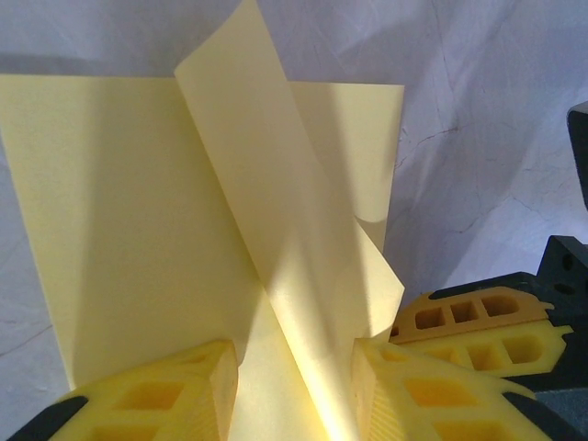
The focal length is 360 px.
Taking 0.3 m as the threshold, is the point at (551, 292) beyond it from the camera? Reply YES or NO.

NO

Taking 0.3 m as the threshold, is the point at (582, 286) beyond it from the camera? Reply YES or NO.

NO

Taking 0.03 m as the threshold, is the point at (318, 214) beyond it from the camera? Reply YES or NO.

YES

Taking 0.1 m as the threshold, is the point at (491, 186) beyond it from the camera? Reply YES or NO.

YES

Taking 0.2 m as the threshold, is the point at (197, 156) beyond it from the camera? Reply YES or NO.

NO

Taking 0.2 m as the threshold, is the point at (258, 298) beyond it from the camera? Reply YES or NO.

NO

